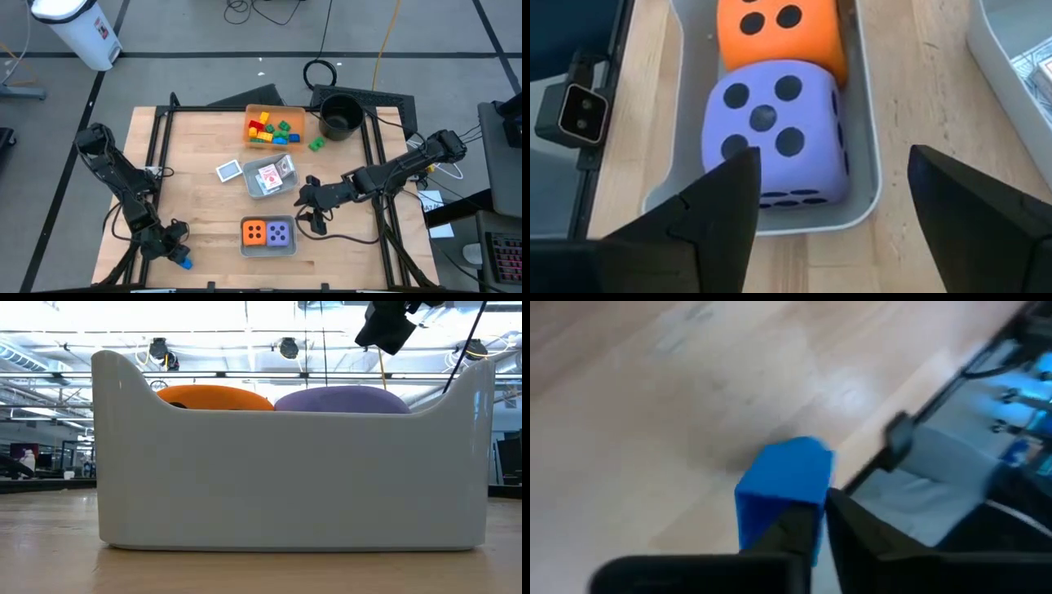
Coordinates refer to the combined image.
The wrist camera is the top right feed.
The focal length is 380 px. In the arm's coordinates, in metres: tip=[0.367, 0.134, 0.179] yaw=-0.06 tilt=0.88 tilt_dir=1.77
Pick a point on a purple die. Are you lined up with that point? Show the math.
Purple die: at (770, 131)
Going straight down, the gripper lands at: (887, 237)
Offset right in the picture: about -0.051 m
Offset up in the picture: about 0.047 m
Picture right, in the arm's axes = (cos(yaw), sin(yaw)) = (cos(-0.06), sin(-0.06)) = (0.998, -0.060)
Picture up, in the arm's axes = (-sin(yaw), cos(yaw)) = (0.060, 0.998)
Move = offset right * picture right + offset up * picture up = -0.051 * (0.998, -0.060) + 0.047 * (0.060, 0.998) = (-0.048, 0.050) m
Target = tip + move = (0.367, 0.134) + (-0.048, 0.050) = (0.319, 0.184) m
Length of the move = sqrt((-0.048)^2 + 0.050^2) = 0.069 m
Lined up (within 0.02 m)? 0.069 >= 0.02, so no
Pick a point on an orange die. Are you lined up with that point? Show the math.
Orange die: at (778, 13)
Going straight down, the gripper lands at: (887, 237)
Offset right in the picture: about -0.047 m
Offset up in the picture: about 0.124 m
Picture right, in the arm's axes = (cos(yaw), sin(yaw)) = (cos(-0.06), sin(-0.06)) = (0.998, -0.060)
Picture up, in the arm's axes = (-sin(yaw), cos(yaw)) = (0.060, 0.998)
Move = offset right * picture right + offset up * picture up = -0.047 * (0.998, -0.060) + 0.124 * (0.060, 0.998) = (-0.039, 0.127) m
Target = tip + move = (0.367, 0.134) + (-0.039, 0.127) = (0.328, 0.261) m
Length of the move = sqrt((-0.039)^2 + 0.127^2) = 0.133 m
Lined up (within 0.02 m)? 0.133 >= 0.02, so no
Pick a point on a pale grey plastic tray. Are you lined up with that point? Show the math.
Pale grey plastic tray: at (688, 154)
Going straight down, the gripper lands at: (887, 237)
Offset right in the picture: about -0.128 m
Offset up in the picture: about 0.053 m
Picture right, in the arm's axes = (cos(yaw), sin(yaw)) = (cos(-0.06), sin(-0.06)) = (0.998, -0.060)
Picture up, in the arm's axes = (-sin(yaw), cos(yaw)) = (0.060, 0.998)
Move = offset right * picture right + offset up * picture up = -0.128 * (0.998, -0.060) + 0.053 * (0.060, 0.998) = (-0.125, 0.061) m
Target = tip + move = (0.367, 0.134) + (-0.125, 0.061) = (0.242, 0.195) m
Length of the move = sqrt((-0.125)^2 + 0.061^2) = 0.139 m
Lined up (within 0.02 m)? 0.139 >= 0.02, so no
